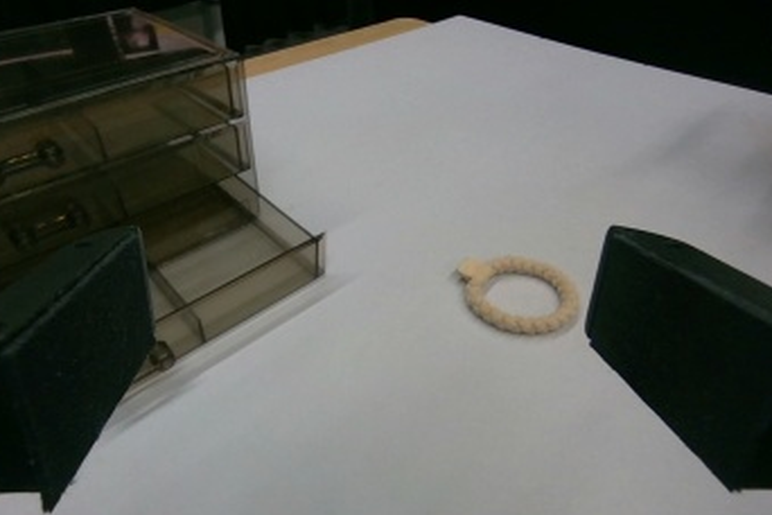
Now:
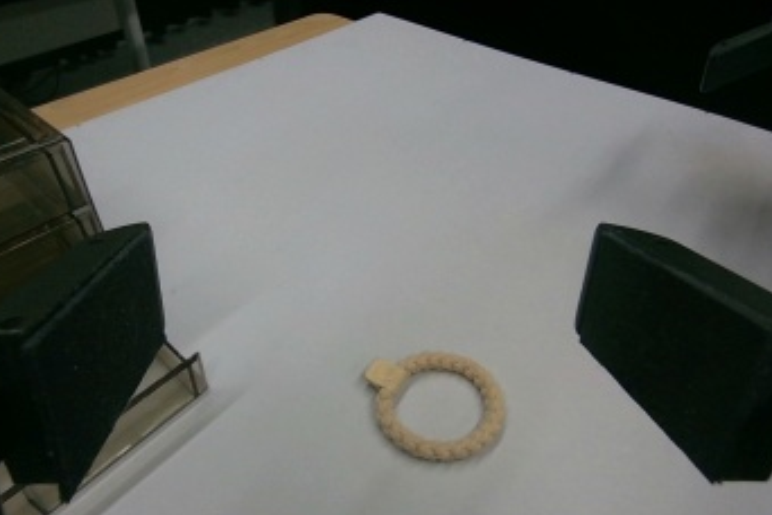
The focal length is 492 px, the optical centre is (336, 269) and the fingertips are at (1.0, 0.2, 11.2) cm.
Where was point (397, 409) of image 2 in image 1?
[485, 295]
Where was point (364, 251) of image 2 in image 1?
[453, 188]
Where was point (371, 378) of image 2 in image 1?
[462, 271]
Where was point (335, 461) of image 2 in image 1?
[432, 327]
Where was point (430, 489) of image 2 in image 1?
[513, 354]
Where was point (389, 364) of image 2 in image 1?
[478, 263]
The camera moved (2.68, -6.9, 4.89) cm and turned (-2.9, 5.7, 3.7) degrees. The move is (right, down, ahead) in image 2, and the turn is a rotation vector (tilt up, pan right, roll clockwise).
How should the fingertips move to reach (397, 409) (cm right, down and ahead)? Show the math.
Same point in image 1: (485, 295)
Lens distortion: small
Without the rotation = (485, 295) rotated by (2.9, -5.7, -3.7) degrees = (433, 262)
Shift in y = 262 - 409 = -147 px
Pixels from centre = 262 - 269 = -7 px
Depth = (focal length · move down - pixels from centre · move ahead) / shift = (492 · (-6.9) - (-7) · 4.89) / (-147) = (-3394.8 - (-34.23)) / (-147) = -3360.57 / (-147) = 22.9 cm
Right of the camera = (x - centre x) · depth / focal length = (397 - 336) · 22.9 / 492 = 2.8 cm
Down from the camera = (y - centre y) · depth / focal length = (409 - 269) · 22.9 / 492 = 6.5 cm
From the fingertips = (right, down, depth) - fingertips = (2.8, 6.5, 22.9) - (1.0, 0.2, 11.2) = (1.8, 6.3, 11.7) cm
Between the fingers? no
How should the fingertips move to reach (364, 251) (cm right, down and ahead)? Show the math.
Same point in image 1: (453, 188)
Lens distortion: small
Without the rotation = (453, 188) rotated by (2.9, -5.7, -3.7) degrees = (397, 158)
Shift in y = 158 - 251 = -93 px
Pixels from centre = 158 - 269 = -111 px
Depth = (focal length · move down - pixels from centre · move ahead) / shift = (492 · (-6.9) - (-111) · 4.89) / (-93) = (-3394.8 - (-542.79)) / (-93) = -2852.01 / (-93) = 30.7 cm
Right of the camera = (x - centre x) · depth / focal length = (364 - 336) · 30.7 / 492 = 1.7 cm
Down from the camera = (y - centre y) · depth / focal length = (251 - 269) · 30.7 / 492 = -1.1 cm
From the fingertips = (right, down, depth) - fingertips = (1.7, -1.1, 30.7) - (1.0, 0.2, 11.2) = (0.7, -1.3, 19.5) cm
Between the fingers? no
